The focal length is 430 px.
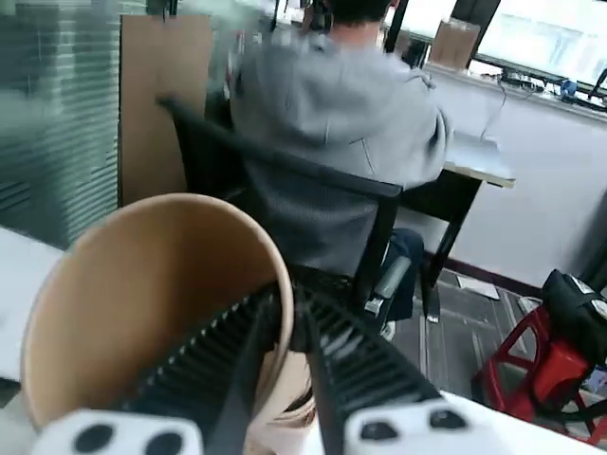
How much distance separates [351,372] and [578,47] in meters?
2.534

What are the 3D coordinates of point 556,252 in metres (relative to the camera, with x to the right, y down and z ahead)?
(1.340, 0.164, 2.248)

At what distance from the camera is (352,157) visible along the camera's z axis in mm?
865

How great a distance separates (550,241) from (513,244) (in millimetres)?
172

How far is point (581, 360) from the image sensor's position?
140.9 centimetres

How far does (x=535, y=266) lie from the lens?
7.587 ft

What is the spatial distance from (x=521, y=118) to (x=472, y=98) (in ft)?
0.790

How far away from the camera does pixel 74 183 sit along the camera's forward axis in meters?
0.983

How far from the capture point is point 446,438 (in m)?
0.072

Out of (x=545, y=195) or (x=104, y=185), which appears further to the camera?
(x=545, y=195)

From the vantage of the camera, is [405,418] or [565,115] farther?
[565,115]

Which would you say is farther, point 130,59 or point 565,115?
point 565,115

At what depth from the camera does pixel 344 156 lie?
864 millimetres

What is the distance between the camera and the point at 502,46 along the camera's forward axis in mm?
2160

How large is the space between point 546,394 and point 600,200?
1087 millimetres

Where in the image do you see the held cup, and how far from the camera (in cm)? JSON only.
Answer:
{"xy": [142, 304], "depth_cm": 16.3}

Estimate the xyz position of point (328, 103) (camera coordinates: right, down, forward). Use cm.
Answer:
(5.9, -22.6, 82.9)

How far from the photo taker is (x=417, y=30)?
2149 mm
